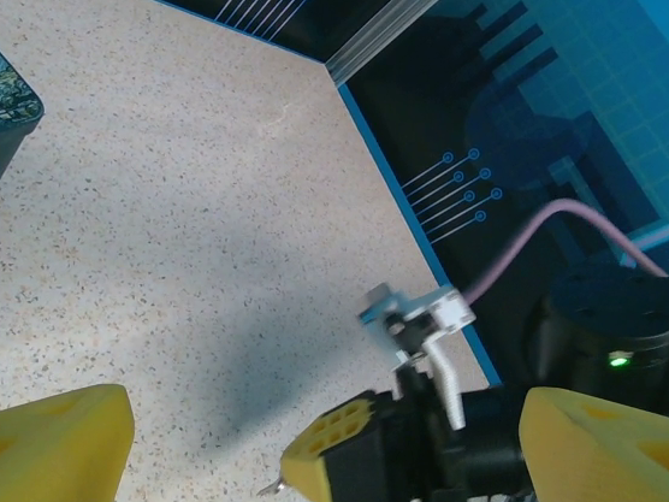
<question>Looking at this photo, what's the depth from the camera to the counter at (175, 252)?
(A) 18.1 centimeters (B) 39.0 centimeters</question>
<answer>B</answer>
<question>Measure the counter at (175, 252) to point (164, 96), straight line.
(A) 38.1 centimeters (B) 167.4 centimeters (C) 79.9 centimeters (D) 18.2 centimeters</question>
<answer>D</answer>
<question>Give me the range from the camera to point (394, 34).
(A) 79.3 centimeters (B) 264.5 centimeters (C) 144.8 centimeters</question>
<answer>A</answer>
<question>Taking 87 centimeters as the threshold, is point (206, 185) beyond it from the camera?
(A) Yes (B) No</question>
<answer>B</answer>
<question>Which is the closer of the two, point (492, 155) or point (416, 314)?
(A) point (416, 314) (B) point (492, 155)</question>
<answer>A</answer>
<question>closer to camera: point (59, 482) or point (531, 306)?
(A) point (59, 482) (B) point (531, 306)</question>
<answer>A</answer>
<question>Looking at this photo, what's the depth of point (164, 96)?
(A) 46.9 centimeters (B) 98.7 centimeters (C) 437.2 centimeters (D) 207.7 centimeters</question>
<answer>A</answer>
